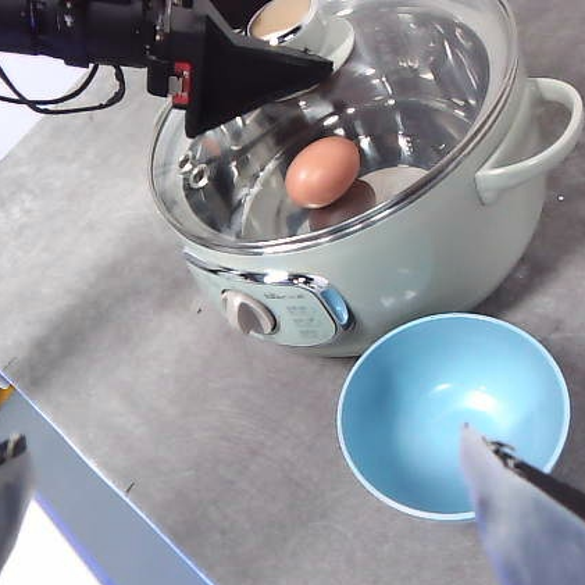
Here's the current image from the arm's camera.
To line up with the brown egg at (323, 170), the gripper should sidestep right.
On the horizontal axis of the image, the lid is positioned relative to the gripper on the right.
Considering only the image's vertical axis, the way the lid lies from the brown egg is up.
